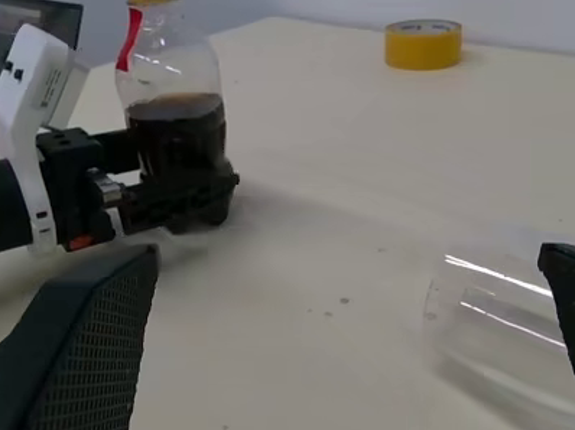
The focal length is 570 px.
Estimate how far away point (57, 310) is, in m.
0.071
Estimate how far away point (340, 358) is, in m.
0.255
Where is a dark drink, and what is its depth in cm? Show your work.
Pixel: (178, 129)
Opposite edges: (135, 139), (224, 127)
Size in the image = √((224 − 135)² + (139 − 127)²) = 90 px
Real size ≈ 5.2 cm
Depth = focal length × real size / size in the image = 570 × 5.2 / 90 = 32.9 cm
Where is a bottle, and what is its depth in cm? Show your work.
Pixel: (169, 81)
Opposite edges: (116, 74), (217, 59)
Size in the image = √((217 − 116)² + (74 − 59)²) = 102 px
Real size ≈ 6.0 cm
Depth = focal length × real size / size in the image = 570 × 6.0 / 102 = 33.5 cm
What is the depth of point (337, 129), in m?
0.481
